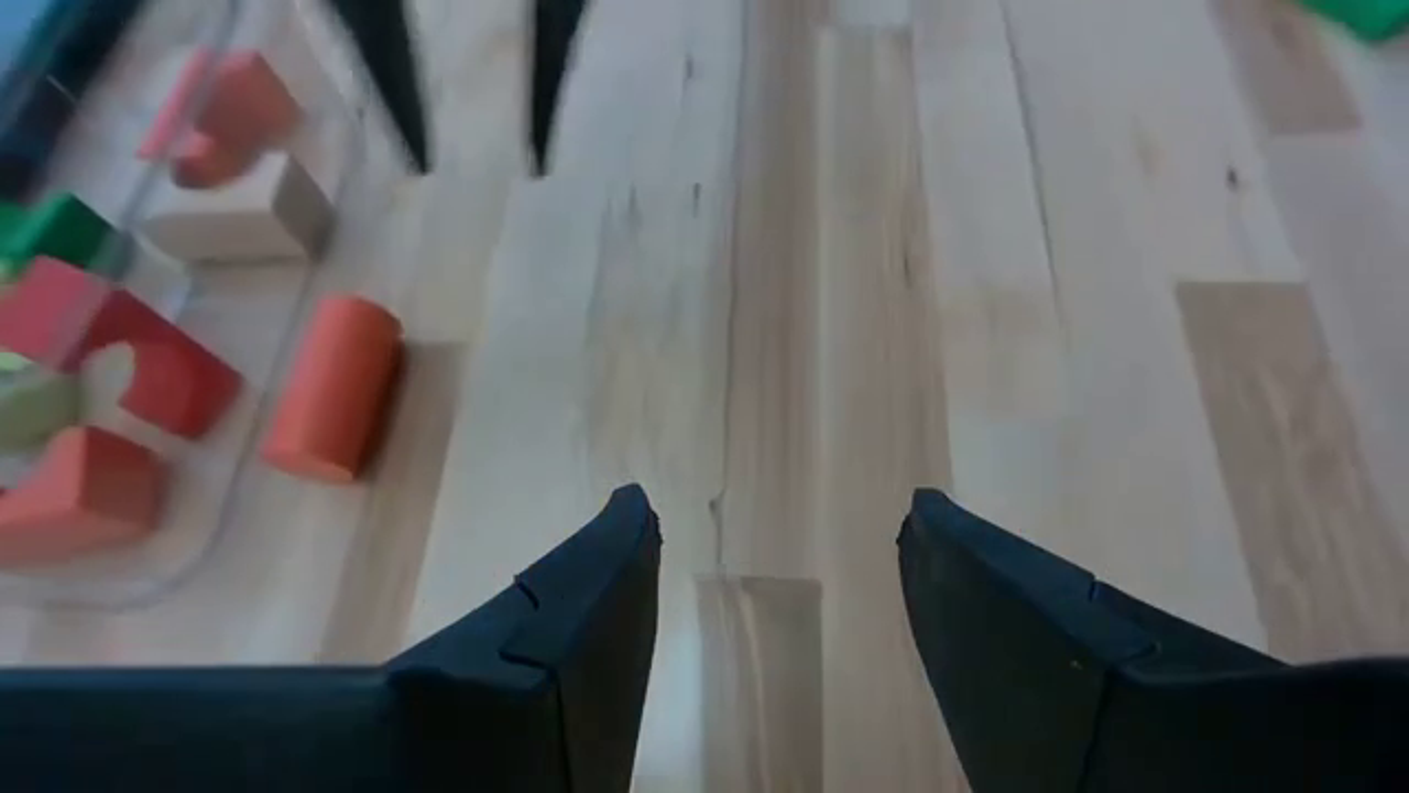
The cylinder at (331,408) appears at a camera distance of 0.236 m.
